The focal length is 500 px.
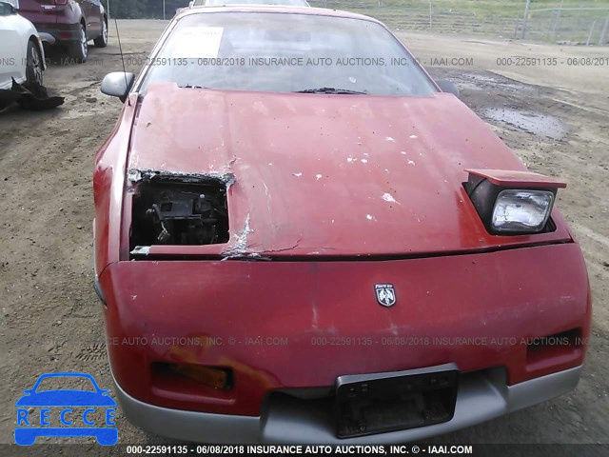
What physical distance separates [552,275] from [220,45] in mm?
2306

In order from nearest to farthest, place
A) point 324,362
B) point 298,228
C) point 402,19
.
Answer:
1. point 324,362
2. point 298,228
3. point 402,19

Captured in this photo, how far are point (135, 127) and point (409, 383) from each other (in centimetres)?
164

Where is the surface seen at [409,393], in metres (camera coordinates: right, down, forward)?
(0.34, 0.53, 1.62)

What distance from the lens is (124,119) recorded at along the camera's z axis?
95.2 inches

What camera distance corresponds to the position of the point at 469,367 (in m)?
1.66

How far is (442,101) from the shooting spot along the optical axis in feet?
9.57

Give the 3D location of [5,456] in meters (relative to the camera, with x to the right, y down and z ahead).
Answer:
(-1.13, 0.86, 1.90)

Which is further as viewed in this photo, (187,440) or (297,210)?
(297,210)

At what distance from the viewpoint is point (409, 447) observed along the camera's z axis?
2053mm

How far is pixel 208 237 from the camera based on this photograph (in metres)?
1.91

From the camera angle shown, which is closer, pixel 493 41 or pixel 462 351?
pixel 462 351

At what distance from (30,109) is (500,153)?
5535 mm

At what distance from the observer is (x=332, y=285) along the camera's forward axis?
1.67 meters

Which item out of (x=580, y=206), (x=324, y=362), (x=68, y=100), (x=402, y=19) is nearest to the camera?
(x=324, y=362)

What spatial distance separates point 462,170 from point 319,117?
759 millimetres

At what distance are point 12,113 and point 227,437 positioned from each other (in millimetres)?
5623

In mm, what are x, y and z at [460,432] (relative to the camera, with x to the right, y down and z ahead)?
(657, 862, 2123)

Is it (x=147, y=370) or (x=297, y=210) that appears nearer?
(x=147, y=370)

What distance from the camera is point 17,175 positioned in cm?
419

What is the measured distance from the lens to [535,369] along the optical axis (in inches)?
68.8

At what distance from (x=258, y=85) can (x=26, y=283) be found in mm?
1741

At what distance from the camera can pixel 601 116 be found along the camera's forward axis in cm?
693
